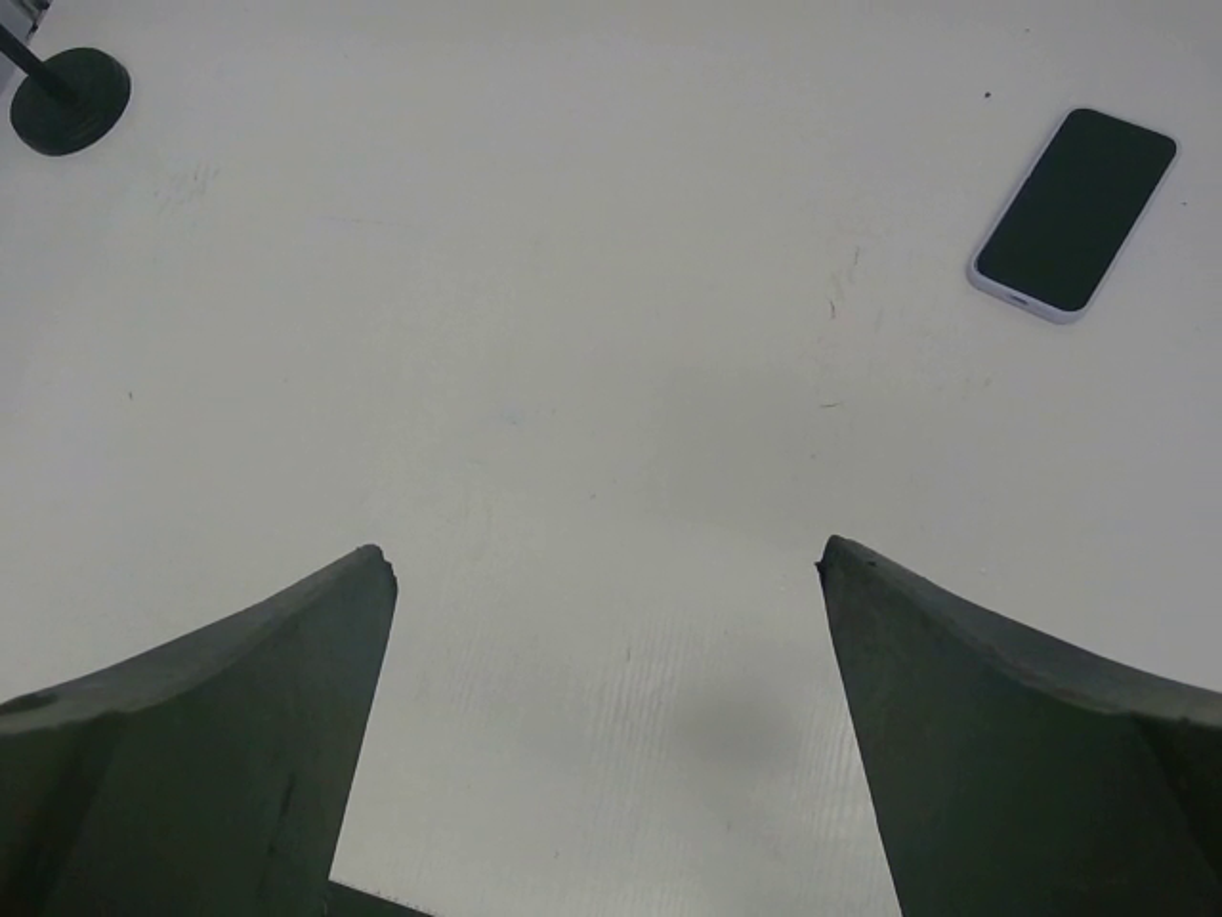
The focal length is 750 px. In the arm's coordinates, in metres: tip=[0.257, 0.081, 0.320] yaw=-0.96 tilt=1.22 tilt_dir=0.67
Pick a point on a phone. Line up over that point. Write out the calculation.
Phone: at (1045, 258)
Spot straight below the gripper: (703, 666)
Error right in the image ≈ 0.225 m
Error up in the image ≈ 0.241 m
Image right, in the arm's axes = (cos(yaw), sin(yaw)) = (cos(-0.96), sin(-0.96)) = (0.574, -0.819)
Image up, in the arm's axes = (-sin(yaw), cos(yaw)) = (0.819, 0.574)
Move = error right × image right + error up × image up = 0.225 × (0.574, -0.819) + 0.241 × (0.819, 0.574) = (0.327, -0.046) m
Target = tip + move = (0.257, 0.081) + (0.327, -0.046) = (0.584, 0.035) m
Distance to move = √(0.327² + (-0.046)²) = 0.330 m
Already lined up (within 0.02 m)? 0.330 ≥ 0.02, so no
